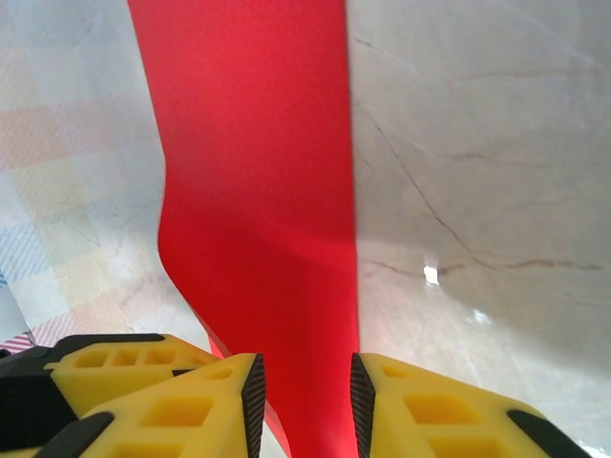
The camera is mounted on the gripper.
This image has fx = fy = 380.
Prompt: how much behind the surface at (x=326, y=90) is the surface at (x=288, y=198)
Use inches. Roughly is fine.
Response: 1

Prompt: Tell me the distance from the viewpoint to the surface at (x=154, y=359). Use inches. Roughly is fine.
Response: 5

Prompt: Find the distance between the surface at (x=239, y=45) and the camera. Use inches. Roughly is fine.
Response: 5

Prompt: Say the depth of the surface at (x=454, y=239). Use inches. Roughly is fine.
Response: 4

